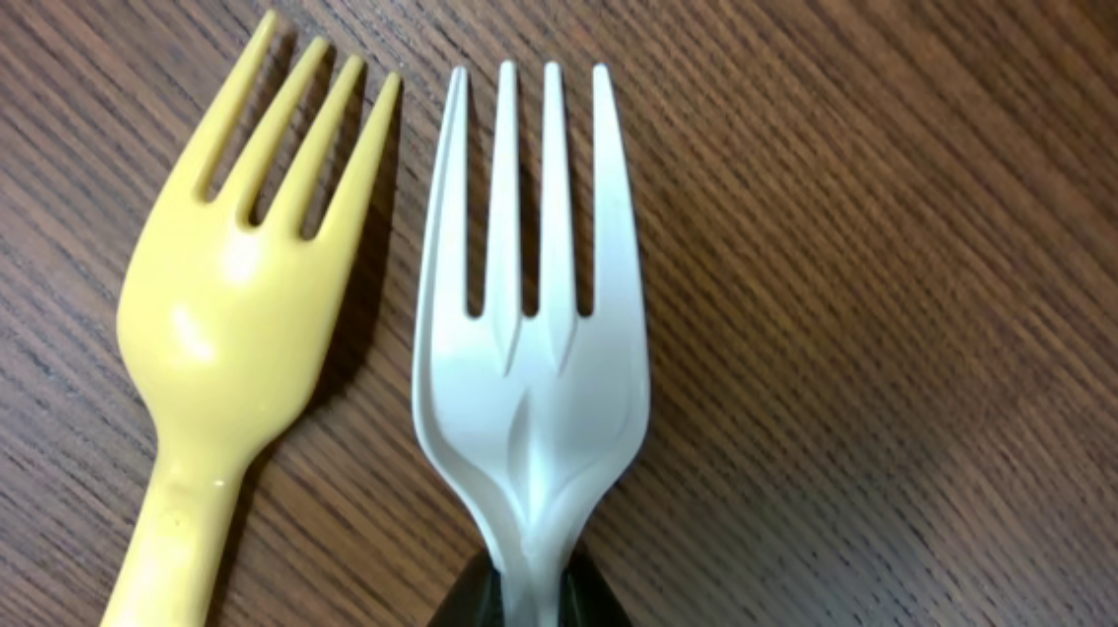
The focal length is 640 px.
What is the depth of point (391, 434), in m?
0.095
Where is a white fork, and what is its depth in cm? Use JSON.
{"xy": [529, 383], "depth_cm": 8.5}
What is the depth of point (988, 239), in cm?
8.9
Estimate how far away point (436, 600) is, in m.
0.101
